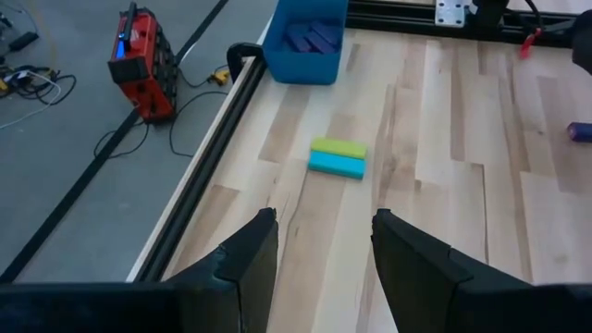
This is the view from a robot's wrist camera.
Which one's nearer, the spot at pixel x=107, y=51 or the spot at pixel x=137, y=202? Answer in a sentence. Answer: It's the spot at pixel x=137, y=202.
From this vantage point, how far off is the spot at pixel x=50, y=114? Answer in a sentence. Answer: Its depth is about 177 cm.
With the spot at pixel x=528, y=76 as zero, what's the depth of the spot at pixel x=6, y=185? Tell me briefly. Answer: by 102 cm
